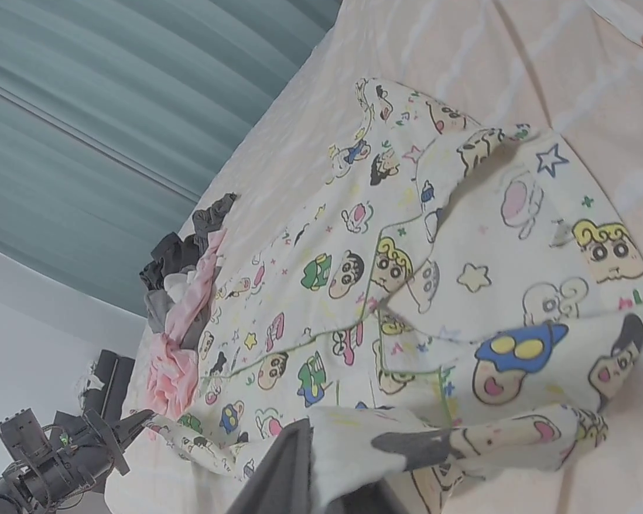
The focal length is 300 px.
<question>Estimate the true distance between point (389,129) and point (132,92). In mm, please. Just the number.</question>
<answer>1632</answer>
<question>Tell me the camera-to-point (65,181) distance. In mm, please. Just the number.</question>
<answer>1551</answer>
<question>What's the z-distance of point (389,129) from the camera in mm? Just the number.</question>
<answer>303</answer>
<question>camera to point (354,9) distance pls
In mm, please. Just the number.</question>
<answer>541</answer>
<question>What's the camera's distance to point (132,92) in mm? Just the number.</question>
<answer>1305</answer>
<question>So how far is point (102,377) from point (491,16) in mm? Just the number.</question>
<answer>3077</answer>
